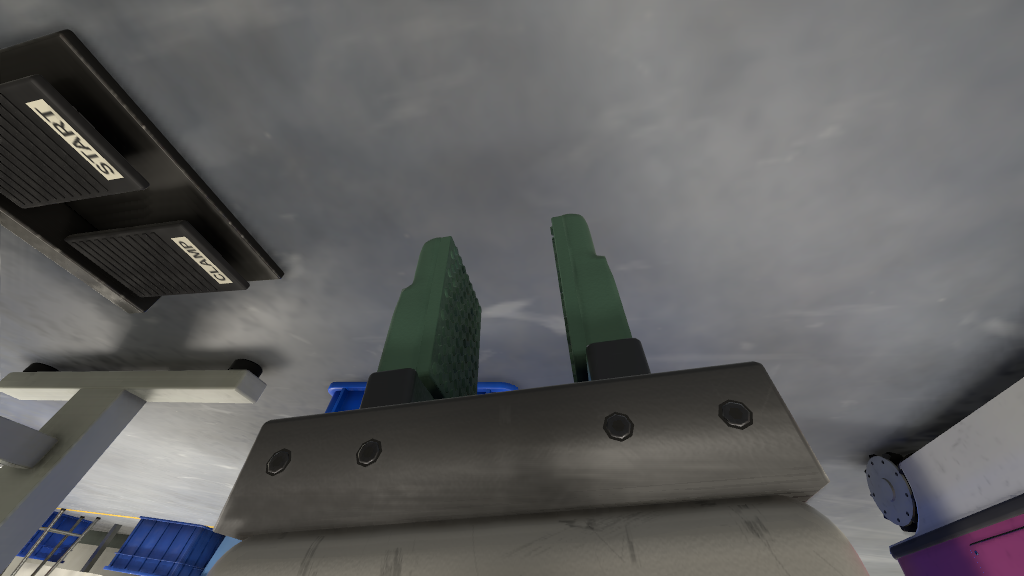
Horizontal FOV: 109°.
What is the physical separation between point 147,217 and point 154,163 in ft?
0.315

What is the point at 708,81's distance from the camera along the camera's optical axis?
0.277 metres

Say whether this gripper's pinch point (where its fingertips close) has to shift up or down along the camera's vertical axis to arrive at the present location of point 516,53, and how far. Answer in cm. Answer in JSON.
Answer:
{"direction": "up", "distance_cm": 17.0}

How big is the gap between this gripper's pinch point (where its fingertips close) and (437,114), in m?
0.244

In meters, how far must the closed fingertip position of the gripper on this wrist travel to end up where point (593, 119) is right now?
0.230

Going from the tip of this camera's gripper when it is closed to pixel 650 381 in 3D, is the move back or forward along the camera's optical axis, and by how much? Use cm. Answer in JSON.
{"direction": "back", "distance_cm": 6.7}

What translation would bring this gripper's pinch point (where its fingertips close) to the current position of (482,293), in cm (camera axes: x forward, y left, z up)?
(34.8, 3.8, -1.4)

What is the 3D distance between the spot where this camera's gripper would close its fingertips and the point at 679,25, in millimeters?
243

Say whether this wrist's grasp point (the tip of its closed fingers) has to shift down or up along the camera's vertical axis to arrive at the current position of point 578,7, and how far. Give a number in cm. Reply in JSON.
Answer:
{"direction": "up", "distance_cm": 18.6}

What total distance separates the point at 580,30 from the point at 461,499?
0.998ft

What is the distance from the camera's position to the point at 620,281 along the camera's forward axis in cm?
43.5

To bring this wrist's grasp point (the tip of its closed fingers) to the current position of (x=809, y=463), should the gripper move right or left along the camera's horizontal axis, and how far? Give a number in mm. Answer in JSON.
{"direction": "right", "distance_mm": 41}

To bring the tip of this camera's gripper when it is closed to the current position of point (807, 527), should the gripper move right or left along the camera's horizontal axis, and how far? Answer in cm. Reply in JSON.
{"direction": "right", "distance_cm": 3.7}

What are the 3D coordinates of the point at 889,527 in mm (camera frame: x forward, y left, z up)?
(945, -963, -611)

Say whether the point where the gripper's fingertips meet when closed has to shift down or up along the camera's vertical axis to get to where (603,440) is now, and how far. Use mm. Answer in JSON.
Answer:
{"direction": "down", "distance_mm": 31}

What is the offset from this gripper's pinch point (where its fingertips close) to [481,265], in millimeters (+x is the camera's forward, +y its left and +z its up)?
(312, 37, 20)

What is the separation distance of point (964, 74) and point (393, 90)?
16.35 inches

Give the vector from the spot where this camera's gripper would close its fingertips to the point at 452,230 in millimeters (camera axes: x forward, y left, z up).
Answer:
(278, 66, 57)

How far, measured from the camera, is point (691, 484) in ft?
0.171

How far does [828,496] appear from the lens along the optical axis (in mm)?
842
